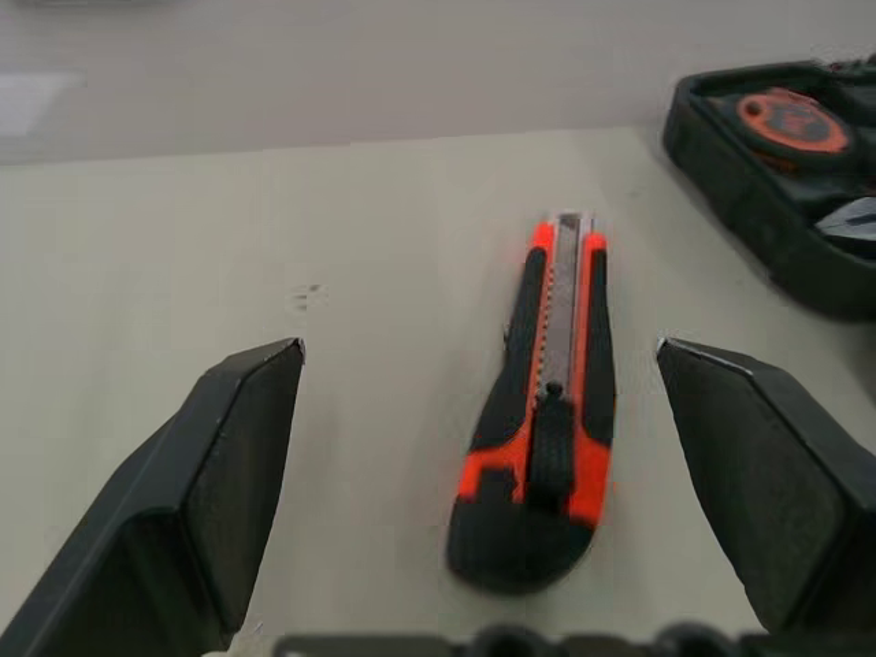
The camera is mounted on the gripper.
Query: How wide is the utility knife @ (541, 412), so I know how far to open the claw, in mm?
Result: 36 millimetres.
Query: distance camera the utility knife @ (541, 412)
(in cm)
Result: 15.2 centimetres.
